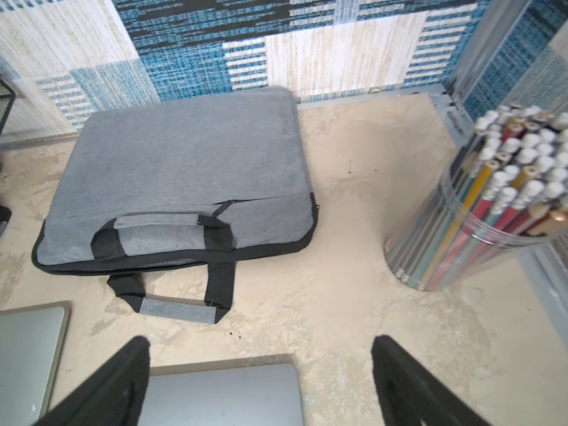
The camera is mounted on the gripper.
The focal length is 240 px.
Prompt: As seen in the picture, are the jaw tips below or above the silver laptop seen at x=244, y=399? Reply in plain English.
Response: The jaw tips appear above the silver laptop seen at x=244, y=399 in the picture.

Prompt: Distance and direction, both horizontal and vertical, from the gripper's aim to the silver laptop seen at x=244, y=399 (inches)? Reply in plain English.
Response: 0.7 in to the left and 7.6 in down, roughly.

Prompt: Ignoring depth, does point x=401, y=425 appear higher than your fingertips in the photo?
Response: No.

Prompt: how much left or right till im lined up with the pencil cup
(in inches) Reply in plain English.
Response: Something like 6.3 in to the right.

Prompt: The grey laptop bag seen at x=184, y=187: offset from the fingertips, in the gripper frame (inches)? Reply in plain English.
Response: Measured from the fingertips in gripper coordinates, the grey laptop bag seen at x=184, y=187 lies 4.7 in to the left, 1.6 in down and 11.2 in forward.

